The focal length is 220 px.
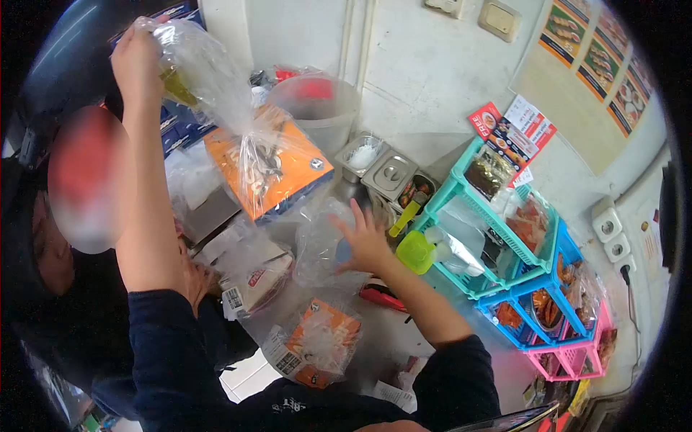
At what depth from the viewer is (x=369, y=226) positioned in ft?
1.53

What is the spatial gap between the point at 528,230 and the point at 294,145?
502 mm

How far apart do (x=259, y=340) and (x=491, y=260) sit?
0.64 metres

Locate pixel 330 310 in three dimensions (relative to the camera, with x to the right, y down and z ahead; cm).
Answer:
(-1.5, 18.8, 42.3)

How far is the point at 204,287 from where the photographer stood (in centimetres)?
37.2

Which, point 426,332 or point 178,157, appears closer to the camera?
point 426,332

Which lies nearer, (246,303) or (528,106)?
(528,106)

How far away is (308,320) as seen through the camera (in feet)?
1.34

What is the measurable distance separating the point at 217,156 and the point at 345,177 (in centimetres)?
43.1

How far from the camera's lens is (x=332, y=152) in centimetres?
65.8

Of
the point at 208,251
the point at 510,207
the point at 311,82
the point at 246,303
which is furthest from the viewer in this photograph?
the point at 311,82

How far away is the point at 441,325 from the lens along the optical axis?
0.969ft

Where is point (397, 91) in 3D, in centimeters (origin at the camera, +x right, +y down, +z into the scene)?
(16.1, -34.2, 51.5)

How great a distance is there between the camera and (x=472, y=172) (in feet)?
1.35

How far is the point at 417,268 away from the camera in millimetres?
507

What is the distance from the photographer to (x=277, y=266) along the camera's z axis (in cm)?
51.2

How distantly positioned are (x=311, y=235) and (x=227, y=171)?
278 millimetres

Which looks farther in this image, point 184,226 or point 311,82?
point 311,82

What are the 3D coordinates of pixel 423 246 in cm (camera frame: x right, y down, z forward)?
(21.3, 7.2, 52.6)

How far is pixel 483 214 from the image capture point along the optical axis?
0.37 meters

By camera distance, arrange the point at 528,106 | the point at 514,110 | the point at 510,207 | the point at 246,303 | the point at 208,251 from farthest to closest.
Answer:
the point at 208,251 > the point at 246,303 > the point at 510,207 > the point at 514,110 > the point at 528,106

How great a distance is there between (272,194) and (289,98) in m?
0.51

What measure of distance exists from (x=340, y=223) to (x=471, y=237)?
0.35 m
